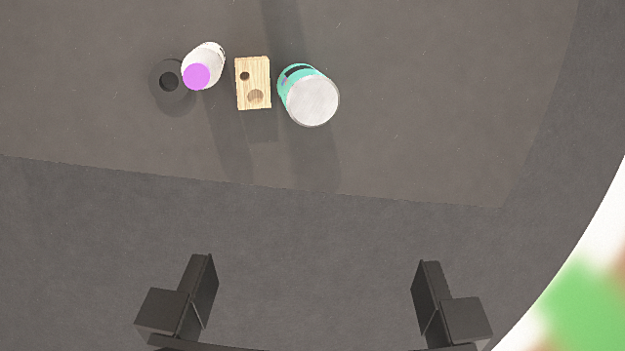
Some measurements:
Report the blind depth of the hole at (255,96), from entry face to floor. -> 1 cm
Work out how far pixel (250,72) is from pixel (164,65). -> 14 cm
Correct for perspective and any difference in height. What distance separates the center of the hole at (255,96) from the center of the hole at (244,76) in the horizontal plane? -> 4 cm
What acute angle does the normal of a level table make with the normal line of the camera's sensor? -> 32°
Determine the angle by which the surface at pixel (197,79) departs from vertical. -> 90°
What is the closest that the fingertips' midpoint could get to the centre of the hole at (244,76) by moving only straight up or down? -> 3 cm
